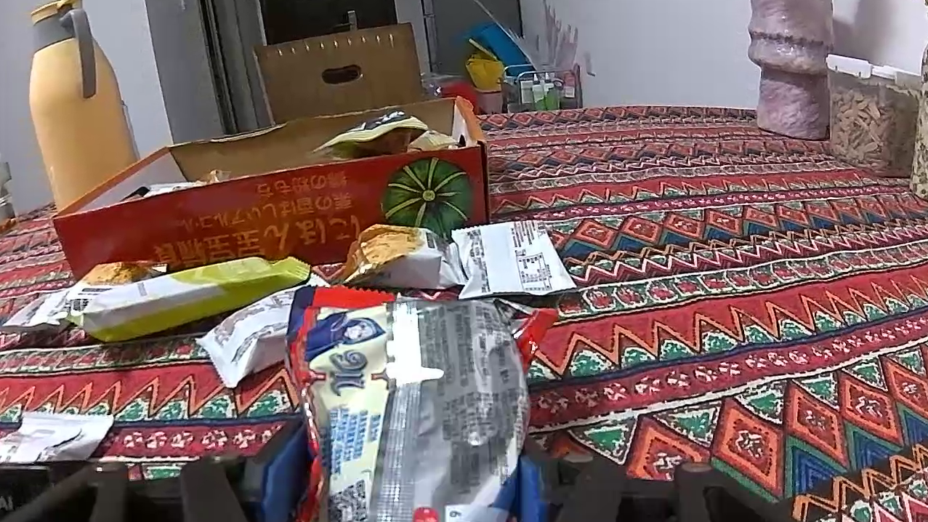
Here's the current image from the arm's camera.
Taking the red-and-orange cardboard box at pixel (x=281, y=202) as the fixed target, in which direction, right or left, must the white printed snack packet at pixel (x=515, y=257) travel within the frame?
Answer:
left
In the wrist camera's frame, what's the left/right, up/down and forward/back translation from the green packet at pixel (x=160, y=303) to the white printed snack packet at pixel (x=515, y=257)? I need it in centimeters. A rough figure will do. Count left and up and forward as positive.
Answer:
[-20, +3, +1]
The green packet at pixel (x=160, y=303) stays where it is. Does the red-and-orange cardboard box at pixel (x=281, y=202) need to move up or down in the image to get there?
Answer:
down
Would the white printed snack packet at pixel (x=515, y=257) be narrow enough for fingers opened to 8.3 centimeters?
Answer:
Yep.
